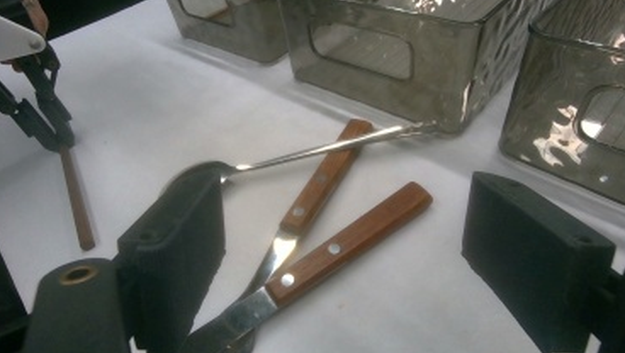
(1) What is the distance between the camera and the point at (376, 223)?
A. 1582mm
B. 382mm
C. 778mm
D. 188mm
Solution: D
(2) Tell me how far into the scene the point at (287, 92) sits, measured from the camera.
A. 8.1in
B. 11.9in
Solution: B
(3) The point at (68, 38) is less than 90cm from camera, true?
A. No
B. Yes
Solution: B
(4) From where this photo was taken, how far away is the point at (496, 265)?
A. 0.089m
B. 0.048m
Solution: A
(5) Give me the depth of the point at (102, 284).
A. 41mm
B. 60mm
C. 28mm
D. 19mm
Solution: B
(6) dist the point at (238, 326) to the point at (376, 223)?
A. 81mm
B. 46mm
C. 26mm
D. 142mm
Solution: A
